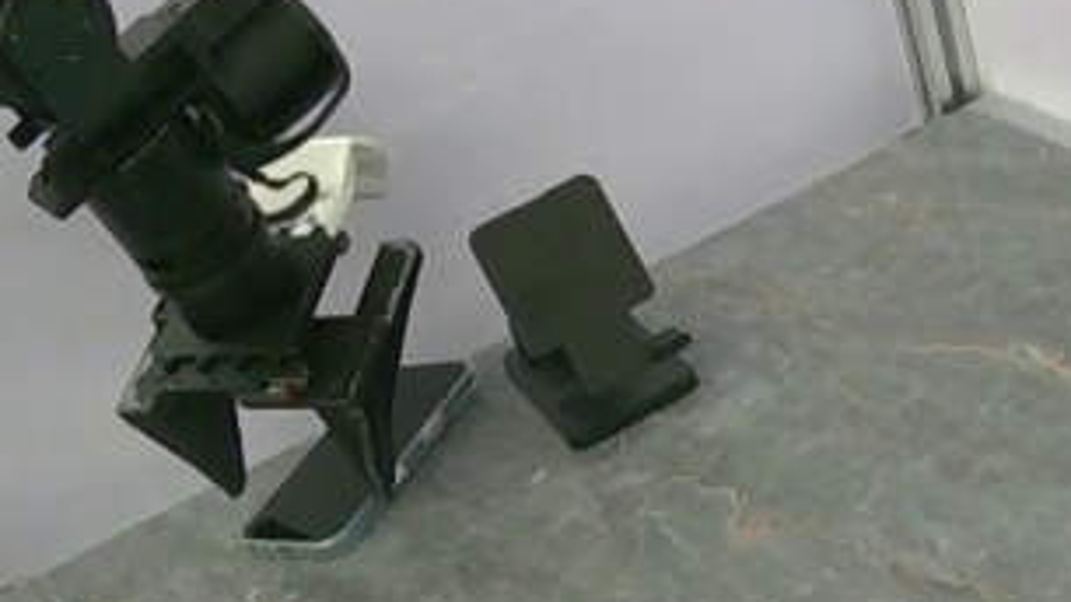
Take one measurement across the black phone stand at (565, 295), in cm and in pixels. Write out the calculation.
Real size ≈ 11.4 cm
Edge pixels: (518, 209), (634, 420)
Apparent size = sqrt((634 - 518)^2 + (420 - 209)^2) = 241 px
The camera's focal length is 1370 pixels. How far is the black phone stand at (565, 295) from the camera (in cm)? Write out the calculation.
Depth = focal length * real size / apparent size = 1370 * 11.4 / 241 = 64.8 cm
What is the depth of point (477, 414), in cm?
72.1
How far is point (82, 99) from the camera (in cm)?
50.6
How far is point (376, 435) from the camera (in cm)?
63.4
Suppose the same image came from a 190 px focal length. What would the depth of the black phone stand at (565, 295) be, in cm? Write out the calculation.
Depth = focal length * real size / apparent size = 190 * 11.4 / 241 = 9.0 cm
